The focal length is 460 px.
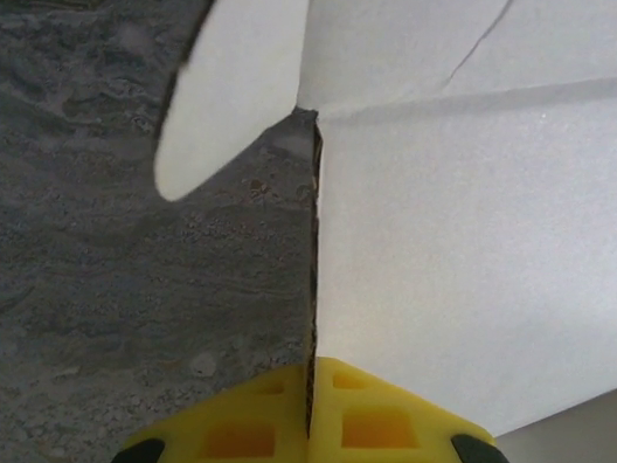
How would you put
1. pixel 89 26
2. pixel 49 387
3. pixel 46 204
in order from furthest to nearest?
1. pixel 89 26
2. pixel 46 204
3. pixel 49 387

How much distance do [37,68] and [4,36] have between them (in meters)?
0.027

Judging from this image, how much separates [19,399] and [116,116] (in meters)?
0.132

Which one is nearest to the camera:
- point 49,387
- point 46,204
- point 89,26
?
point 49,387

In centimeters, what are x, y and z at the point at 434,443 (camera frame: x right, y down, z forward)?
(1.7, 2.8, 6.2)

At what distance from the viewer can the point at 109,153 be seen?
0.705 ft

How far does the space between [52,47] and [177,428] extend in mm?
233

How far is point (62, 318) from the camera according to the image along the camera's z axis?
0.188 m

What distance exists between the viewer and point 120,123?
22.1cm

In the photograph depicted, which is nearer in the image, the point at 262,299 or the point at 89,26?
the point at 262,299

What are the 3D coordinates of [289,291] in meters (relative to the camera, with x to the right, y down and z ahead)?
(-0.009, 0.027, 0.207)

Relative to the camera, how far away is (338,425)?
6.8cm

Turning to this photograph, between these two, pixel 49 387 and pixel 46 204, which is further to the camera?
pixel 46 204

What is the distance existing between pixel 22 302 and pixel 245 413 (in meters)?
0.160

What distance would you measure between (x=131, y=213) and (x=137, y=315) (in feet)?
0.153

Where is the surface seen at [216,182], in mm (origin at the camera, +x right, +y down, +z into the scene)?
(-44, -23, 219)

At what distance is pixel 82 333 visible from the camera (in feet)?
0.616

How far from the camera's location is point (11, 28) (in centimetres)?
22.8

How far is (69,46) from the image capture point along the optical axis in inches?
9.05

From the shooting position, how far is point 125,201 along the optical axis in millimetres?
209

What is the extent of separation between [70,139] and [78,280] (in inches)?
2.73

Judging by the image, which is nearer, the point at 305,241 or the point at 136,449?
the point at 136,449

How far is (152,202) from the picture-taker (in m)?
0.210
